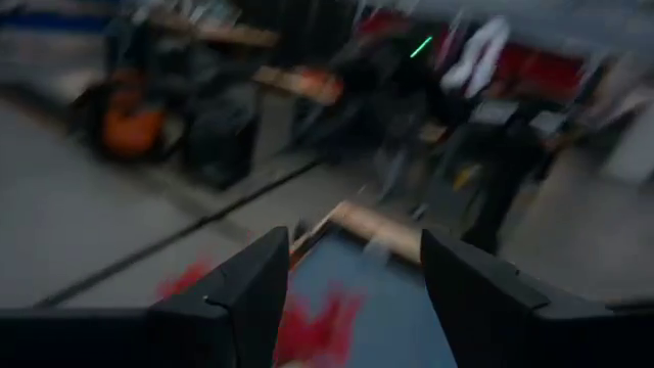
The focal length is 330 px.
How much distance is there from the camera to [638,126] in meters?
4.580

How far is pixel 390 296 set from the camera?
741 millimetres

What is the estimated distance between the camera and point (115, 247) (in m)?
1.793

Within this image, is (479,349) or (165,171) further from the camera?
(165,171)

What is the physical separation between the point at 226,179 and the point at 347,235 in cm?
194.7

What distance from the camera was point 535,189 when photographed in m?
4.362

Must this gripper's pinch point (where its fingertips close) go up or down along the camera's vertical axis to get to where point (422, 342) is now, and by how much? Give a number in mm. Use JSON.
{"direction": "down", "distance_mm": 287}

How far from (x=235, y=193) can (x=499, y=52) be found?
86.06 inches

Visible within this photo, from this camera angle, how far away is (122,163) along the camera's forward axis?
257.8 centimetres

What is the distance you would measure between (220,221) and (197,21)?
8.020ft

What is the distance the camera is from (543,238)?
3.163m

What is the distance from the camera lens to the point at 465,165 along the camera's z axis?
2859 millimetres

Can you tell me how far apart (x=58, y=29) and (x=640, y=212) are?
824.4 centimetres

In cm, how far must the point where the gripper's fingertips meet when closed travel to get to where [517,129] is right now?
56.4

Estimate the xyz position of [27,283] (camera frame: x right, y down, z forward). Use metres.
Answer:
(-1.358, 0.434, 1.473)

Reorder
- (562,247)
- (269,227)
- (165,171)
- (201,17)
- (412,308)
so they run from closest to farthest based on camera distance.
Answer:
(412,308) < (269,227) < (165,171) < (562,247) < (201,17)

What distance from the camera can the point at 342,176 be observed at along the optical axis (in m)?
3.427

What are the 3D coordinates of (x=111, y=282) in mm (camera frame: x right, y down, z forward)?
(-1052, 463, 1588)

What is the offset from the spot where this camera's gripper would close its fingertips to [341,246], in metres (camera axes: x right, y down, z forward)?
(0.023, 0.136, 0.751)

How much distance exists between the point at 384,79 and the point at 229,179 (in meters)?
2.455

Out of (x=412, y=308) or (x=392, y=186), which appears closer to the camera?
(x=412, y=308)

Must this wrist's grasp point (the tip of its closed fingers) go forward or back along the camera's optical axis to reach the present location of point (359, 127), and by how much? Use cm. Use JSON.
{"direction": "forward", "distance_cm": 25.9}

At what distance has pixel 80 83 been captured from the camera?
3739 mm

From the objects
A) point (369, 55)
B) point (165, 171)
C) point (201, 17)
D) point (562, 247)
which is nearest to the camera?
point (369, 55)

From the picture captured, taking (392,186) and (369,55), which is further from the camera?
(392,186)

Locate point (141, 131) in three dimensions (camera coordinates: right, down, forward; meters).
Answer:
(-1.467, -0.436, 2.571)

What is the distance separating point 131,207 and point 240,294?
243.5cm
